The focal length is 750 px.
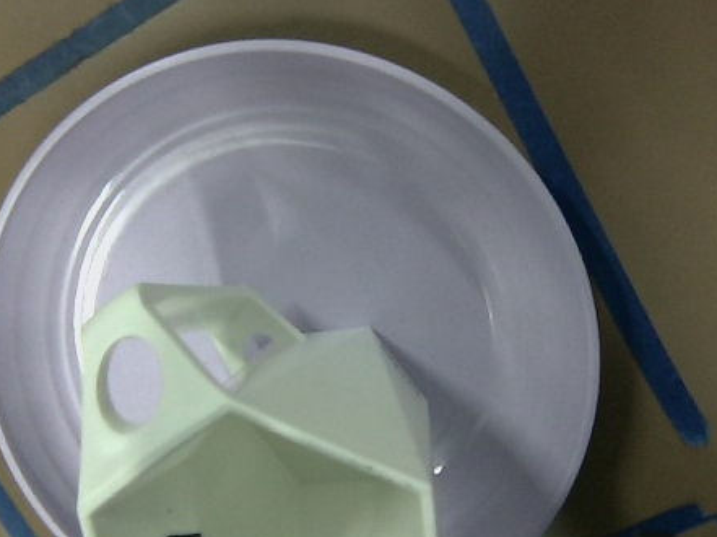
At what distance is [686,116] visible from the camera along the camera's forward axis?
0.753 ft

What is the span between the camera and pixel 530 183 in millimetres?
214

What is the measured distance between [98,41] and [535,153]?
145 mm

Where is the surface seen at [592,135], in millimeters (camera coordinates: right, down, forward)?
(73, -41, 234)

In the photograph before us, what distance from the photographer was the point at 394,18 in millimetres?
233

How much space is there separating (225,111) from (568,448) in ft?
0.492

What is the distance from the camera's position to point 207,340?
0.838ft

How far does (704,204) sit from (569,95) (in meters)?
0.055

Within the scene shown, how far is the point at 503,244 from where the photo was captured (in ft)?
0.766

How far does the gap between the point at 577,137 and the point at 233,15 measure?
0.115 metres

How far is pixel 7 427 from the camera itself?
0.253m

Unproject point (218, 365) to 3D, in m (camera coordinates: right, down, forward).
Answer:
(-0.048, 0.033, 0.257)

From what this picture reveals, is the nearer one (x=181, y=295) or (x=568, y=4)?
(x=181, y=295)

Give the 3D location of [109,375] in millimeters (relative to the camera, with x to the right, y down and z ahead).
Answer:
(-87, 37, 264)

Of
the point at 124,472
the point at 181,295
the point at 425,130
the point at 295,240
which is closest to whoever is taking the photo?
the point at 124,472

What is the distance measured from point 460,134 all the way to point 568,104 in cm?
3.9

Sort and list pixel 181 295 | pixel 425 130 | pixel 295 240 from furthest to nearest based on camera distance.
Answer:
pixel 295 240
pixel 425 130
pixel 181 295

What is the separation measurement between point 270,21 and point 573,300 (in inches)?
5.02

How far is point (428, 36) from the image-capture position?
0.233 metres

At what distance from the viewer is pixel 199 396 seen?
0.519 ft

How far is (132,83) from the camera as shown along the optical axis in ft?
0.744

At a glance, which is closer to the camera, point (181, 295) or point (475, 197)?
point (181, 295)

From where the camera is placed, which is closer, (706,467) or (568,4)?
(568,4)
